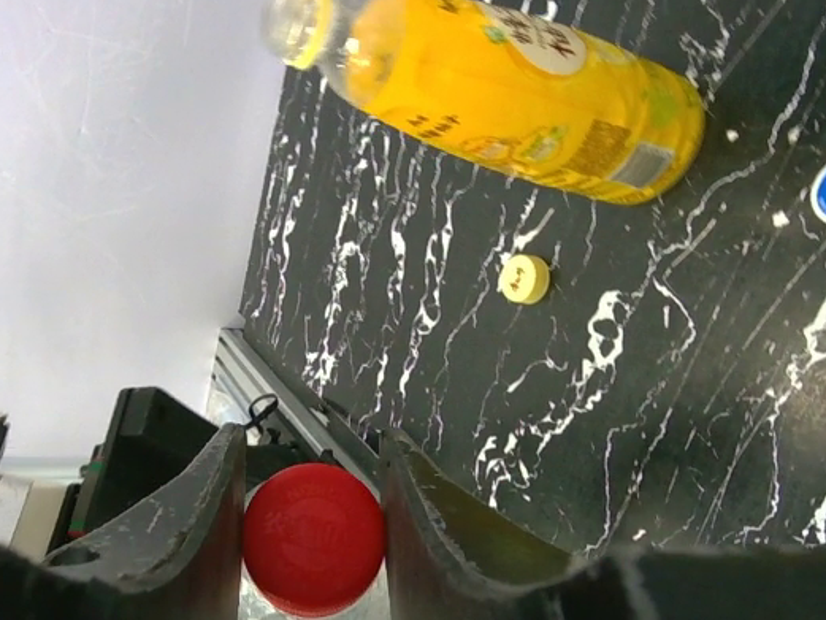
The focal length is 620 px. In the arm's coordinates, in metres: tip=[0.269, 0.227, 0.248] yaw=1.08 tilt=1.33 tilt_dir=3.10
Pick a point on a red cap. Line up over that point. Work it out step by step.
Red cap: pixel (314, 520)
Spot straight below the gripper: (802, 455)
Offset right in the image ≈ 0.019 m, ignoring height (the point only appears left of the landing spot because of the viewpoint)
Offset up in the image ≈ -0.017 m
Image right, in the arm's axes = (cos(yaw), sin(yaw)) = (cos(1.08), sin(1.08)) = (0.471, 0.882)
Image up, in the arm's axes = (-sin(yaw), cos(yaw)) = (-0.882, 0.471)
Move = offset right × image right + offset up × image up = 0.019 × (0.471, 0.882) + (-0.017) × (-0.882, 0.471) = (0.024, 0.009) m
New position = tip + move = (0.269, 0.227) + (0.024, 0.009) = (0.293, 0.236) m
Length of the move = √(0.024² + 0.009²) = 0.026 m
Already lined up (within 0.02 m)? 0.026 ≥ 0.02, so no
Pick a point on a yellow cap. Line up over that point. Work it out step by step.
Yellow cap: pixel (527, 273)
Spot straight below the gripper: (802, 455)
Offset right in the image ≈ -0.127 m
Offset up in the image ≈ 0.117 m
Image right, in the arm's axes = (cos(yaw), sin(yaw)) = (cos(1.08), sin(1.08)) = (0.471, 0.882)
Image up, in the arm's axes = (-sin(yaw), cos(yaw)) = (-0.882, 0.471)
Move = offset right × image right + offset up × image up = -0.127 × (0.471, 0.882) + 0.117 × (-0.882, 0.471) = (-0.163, -0.057) m
New position = tip + move = (0.269, 0.227) + (-0.163, -0.057) = (0.106, 0.170) m
Length of the move = √((-0.163)² + (-0.057)²) = 0.173 m
Already lined up (within 0.02 m)? 0.173 ≥ 0.02, so no
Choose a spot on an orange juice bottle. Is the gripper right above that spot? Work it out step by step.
Orange juice bottle: pixel (530, 99)
Spot straight below the gripper: (802, 455)
Offset right in the image ≈ -0.024 m
Offset up in the image ≈ 0.142 m
Image right, in the arm's axes = (cos(yaw), sin(yaw)) = (cos(1.08), sin(1.08)) = (0.471, 0.882)
Image up, in the arm's axes = (-sin(yaw), cos(yaw)) = (-0.882, 0.471)
Move = offset right × image right + offset up × image up = -0.024 × (0.471, 0.882) + 0.142 × (-0.882, 0.471) = (-0.137, 0.046) m
New position = tip + move = (0.269, 0.227) + (-0.137, 0.046) = (0.132, 0.273) m
Length of the move = √((-0.137)² + 0.046²) = 0.145 m
Lined up (within 0.02 m)? 0.145 ≥ 0.02, so no
